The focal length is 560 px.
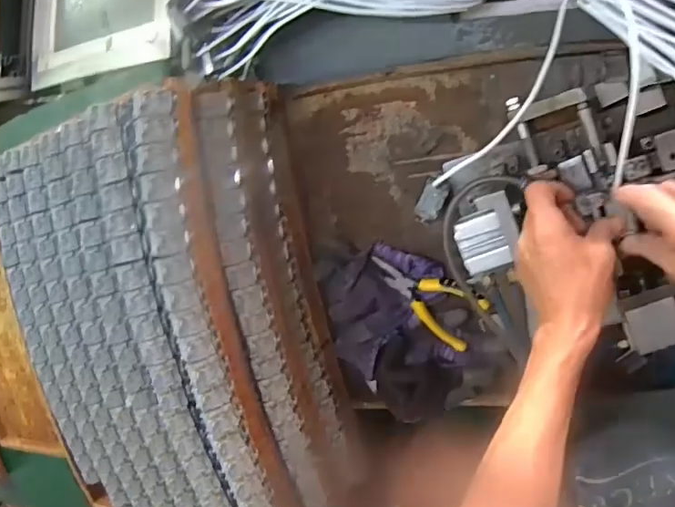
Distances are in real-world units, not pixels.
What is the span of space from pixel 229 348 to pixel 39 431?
84.0 cm

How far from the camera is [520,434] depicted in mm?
376

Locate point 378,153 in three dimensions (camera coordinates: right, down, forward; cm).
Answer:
(4.3, -11.1, 62.5)

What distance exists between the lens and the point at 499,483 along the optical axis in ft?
1.190

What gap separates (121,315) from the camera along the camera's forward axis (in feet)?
1.752

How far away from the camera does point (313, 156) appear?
2.142ft

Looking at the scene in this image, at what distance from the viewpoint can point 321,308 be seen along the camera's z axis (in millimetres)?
671

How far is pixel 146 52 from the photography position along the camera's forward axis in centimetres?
73.5

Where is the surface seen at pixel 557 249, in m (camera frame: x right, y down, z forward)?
(0.170, -0.003, 0.412)

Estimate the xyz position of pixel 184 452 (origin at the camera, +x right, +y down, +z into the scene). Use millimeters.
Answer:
(-168, 192, 534)

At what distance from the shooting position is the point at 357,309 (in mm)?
634

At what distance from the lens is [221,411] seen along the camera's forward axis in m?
0.514

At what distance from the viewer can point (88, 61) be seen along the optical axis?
83.1cm

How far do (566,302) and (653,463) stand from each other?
0.473ft
